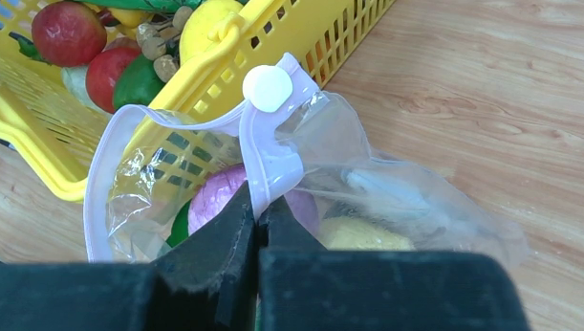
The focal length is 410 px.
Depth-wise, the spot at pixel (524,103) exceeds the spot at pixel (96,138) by 58 mm.
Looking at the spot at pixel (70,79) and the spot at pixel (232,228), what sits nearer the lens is the spot at pixel (232,228).
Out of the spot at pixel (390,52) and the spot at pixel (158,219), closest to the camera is the spot at pixel (158,219).
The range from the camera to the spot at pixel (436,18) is 498 mm.
